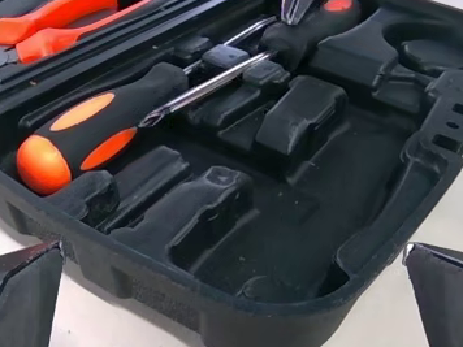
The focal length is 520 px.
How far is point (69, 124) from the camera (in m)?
0.184
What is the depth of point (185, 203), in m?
0.161
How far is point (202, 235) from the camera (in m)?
0.162
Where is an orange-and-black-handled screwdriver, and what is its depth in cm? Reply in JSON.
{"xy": [86, 135], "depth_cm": 18.3}
